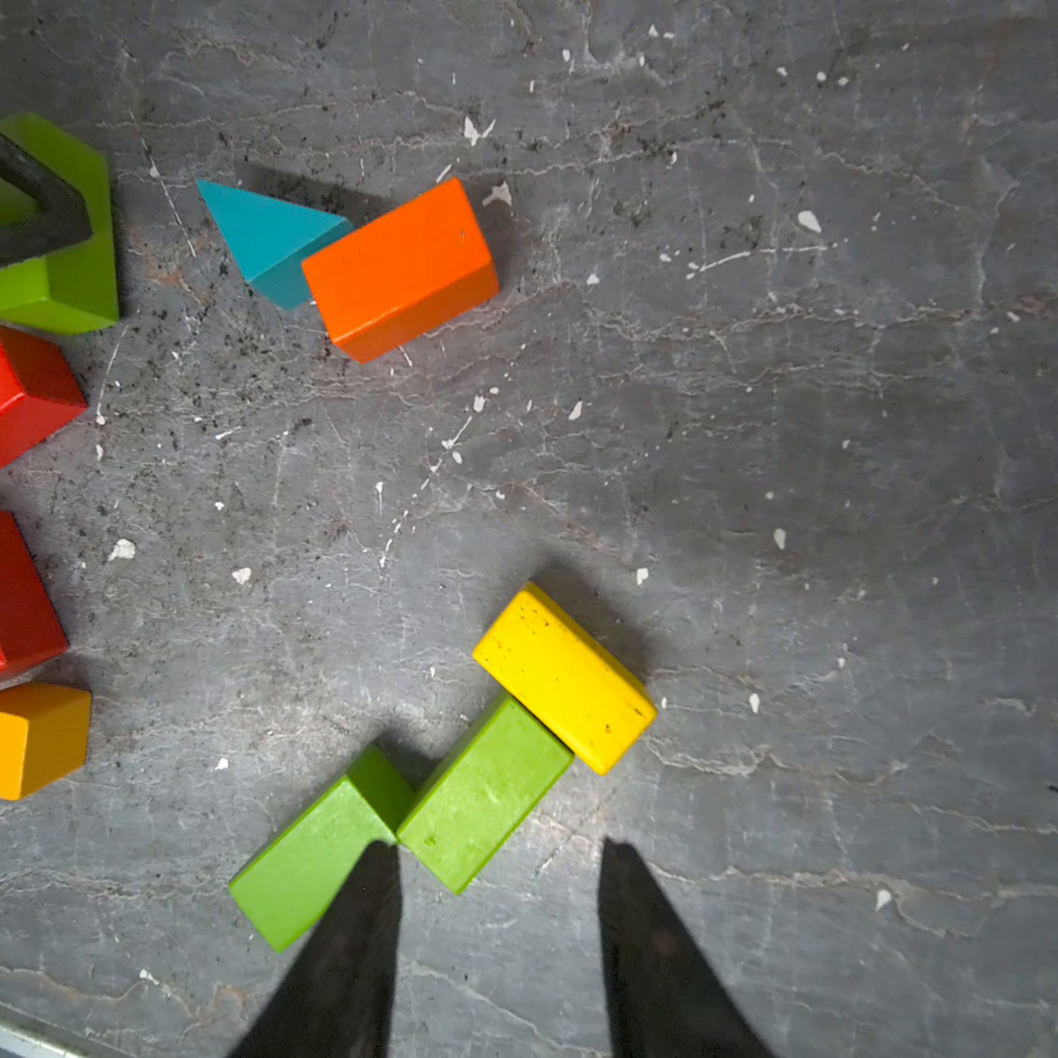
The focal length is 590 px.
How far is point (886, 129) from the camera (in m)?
0.206
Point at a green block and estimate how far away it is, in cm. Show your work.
Location: (504, 765)
Opposite edges: (422, 861), (539, 723)
Apparent span = √((539 − 422)² + (861 − 723)²) = 181 px
Real span ≈ 6.0 cm
Distance = focal length × real span ÷ apparent span = 590 × 6.0 ÷ 181 = 19.6 cm
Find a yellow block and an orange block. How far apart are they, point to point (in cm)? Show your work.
Yellow block: pixel (569, 681), depth ≈ 19.6 cm
Orange block: pixel (405, 273), depth ≈ 19.5 cm
Difference across the image ≈ 13.6 cm
Depth difference = 19.6 − 19.5 = 0.1 cm
Distance = √(difference across the image² + depth difference²) = √(13.6² + 0.1²) = 13.6 cm
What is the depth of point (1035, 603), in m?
0.206
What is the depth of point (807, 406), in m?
0.212
